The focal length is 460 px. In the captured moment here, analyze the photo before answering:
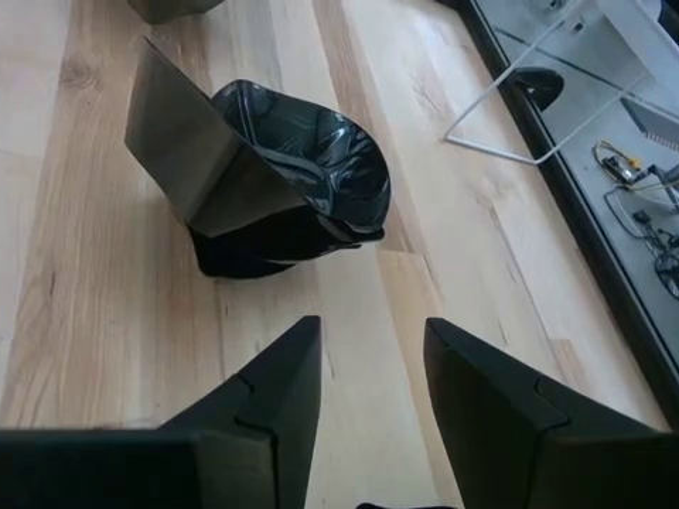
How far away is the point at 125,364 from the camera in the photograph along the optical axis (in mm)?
178

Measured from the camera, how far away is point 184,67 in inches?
11.14

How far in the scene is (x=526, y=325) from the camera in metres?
0.317

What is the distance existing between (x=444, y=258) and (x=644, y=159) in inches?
163.04

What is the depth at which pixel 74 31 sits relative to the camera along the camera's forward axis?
9.99 inches

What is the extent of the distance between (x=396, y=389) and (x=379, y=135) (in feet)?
0.645

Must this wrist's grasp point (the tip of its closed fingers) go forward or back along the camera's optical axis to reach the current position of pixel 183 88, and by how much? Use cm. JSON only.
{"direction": "forward", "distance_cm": 3.9}

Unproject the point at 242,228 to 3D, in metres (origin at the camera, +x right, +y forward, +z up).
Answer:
(-0.035, 0.167, 0.010)

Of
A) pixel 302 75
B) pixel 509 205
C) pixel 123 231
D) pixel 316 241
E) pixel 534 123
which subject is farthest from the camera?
pixel 534 123

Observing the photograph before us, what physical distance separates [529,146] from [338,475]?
38.9cm

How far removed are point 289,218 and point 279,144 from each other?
0.230 feet

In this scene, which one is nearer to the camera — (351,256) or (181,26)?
(351,256)

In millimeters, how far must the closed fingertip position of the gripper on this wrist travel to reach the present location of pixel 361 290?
150

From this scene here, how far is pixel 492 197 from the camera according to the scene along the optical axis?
0.383 meters

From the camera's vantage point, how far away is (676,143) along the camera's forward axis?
413.5 cm

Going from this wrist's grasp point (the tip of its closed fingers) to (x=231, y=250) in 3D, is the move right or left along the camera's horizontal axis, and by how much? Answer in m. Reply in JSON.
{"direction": "left", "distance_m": 0.050}

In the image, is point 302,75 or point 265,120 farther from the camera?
point 302,75

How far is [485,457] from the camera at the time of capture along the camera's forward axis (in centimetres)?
7.4

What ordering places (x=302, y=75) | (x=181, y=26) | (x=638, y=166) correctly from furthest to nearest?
(x=638, y=166) → (x=302, y=75) → (x=181, y=26)

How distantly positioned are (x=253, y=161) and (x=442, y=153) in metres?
0.271

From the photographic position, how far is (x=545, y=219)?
0.408 m

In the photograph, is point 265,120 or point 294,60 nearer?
point 265,120

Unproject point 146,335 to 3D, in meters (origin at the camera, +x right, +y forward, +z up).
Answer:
(-0.080, 0.188, -0.034)

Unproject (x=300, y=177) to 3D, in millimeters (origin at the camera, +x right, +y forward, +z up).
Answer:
(-18, 215, 36)

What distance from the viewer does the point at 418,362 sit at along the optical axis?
25.2 centimetres

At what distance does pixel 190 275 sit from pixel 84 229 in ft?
0.162

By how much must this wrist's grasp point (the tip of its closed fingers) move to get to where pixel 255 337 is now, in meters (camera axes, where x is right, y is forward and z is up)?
(-0.048, 0.103, -0.019)
